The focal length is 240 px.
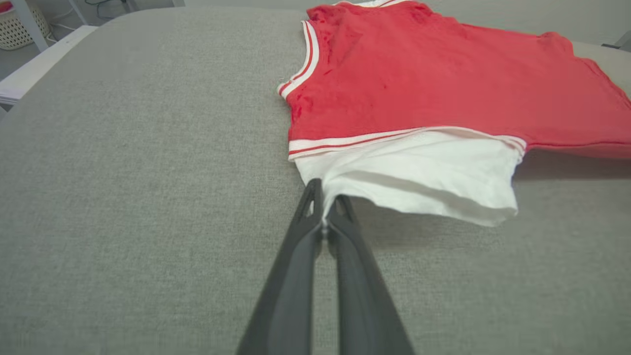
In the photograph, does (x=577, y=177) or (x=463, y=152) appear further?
(x=577, y=177)

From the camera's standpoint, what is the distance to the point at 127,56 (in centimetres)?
27.9

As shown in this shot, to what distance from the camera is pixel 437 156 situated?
139 mm

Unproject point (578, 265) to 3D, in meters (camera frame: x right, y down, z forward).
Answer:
(0.208, 0.076, 0.177)

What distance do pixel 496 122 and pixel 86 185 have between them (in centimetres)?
36.4

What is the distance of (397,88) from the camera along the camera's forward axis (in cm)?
24.7

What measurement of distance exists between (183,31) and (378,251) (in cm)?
35.7

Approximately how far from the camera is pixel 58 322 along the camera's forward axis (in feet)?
0.46

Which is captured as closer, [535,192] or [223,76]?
[535,192]

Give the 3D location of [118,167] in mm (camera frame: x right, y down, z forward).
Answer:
(-161, 0, 192)

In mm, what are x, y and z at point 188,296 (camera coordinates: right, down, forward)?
(-82, 83, 153)

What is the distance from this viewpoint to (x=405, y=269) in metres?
0.17

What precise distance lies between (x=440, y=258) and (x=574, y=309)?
0.352 ft

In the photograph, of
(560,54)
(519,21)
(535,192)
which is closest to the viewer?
(535,192)

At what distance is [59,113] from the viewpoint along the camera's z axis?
0.23 metres

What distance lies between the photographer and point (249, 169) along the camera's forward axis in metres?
0.20

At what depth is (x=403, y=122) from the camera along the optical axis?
8.76 inches

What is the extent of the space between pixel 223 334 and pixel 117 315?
0.225ft

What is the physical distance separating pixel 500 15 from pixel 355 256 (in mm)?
789

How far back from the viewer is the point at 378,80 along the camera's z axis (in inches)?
9.90

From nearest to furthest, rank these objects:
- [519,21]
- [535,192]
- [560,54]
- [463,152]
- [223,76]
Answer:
[463,152] < [535,192] < [223,76] < [560,54] < [519,21]

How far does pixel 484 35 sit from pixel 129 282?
0.48 meters

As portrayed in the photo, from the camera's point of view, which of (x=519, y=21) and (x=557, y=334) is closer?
(x=557, y=334)
